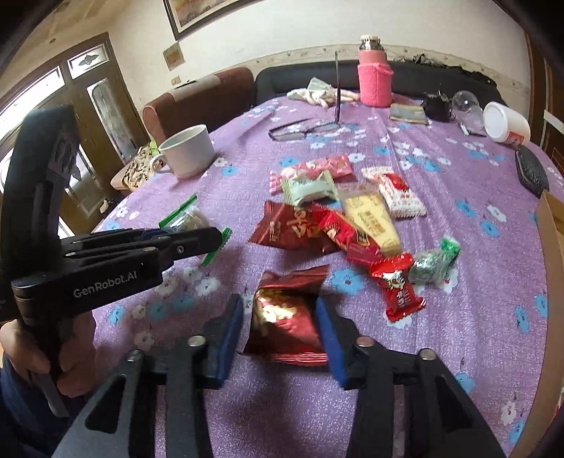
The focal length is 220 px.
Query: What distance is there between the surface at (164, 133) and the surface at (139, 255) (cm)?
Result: 132.5 centimetres
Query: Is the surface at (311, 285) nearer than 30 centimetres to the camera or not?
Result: yes
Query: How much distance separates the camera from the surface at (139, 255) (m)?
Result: 0.084 metres
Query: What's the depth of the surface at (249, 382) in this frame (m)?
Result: 0.111 metres
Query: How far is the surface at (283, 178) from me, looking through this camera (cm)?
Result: 22.5 centimetres
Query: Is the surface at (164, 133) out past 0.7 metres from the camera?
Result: yes
